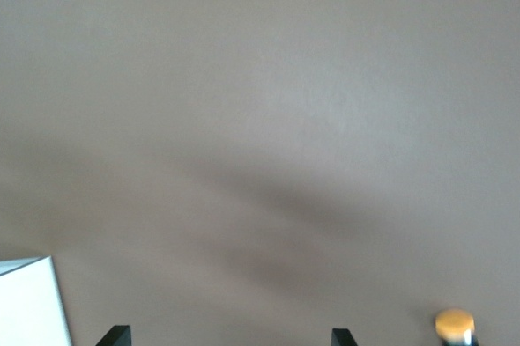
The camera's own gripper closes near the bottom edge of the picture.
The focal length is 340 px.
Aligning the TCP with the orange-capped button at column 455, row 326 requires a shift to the right.
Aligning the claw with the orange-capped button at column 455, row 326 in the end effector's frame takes 0.23 meters right and 0.09 meters down.
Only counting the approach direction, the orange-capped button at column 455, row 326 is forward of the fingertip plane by 0.20 meters.
